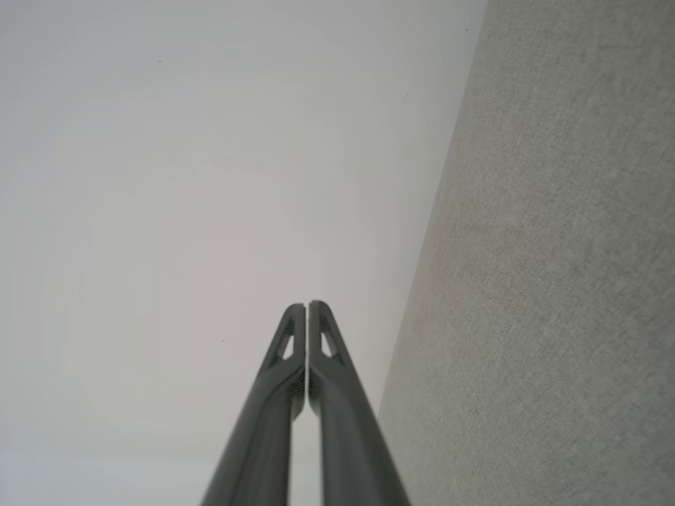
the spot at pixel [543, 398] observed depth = 205 millimeters.
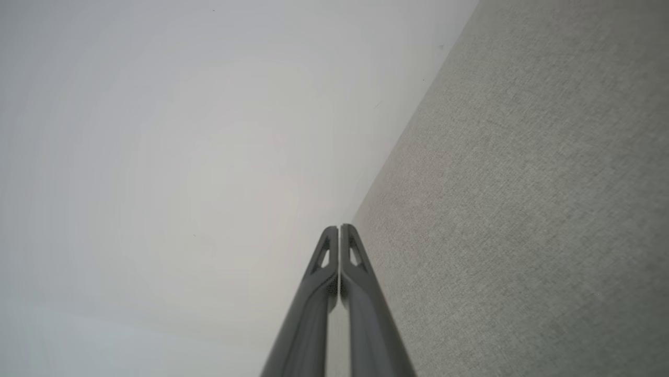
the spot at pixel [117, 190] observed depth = 599 millimeters.
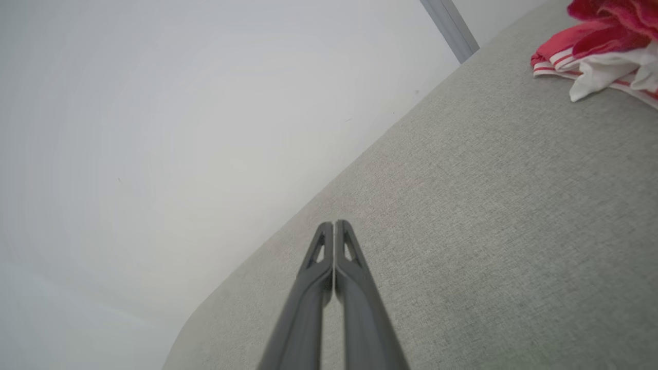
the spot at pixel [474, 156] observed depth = 239 millimeters.
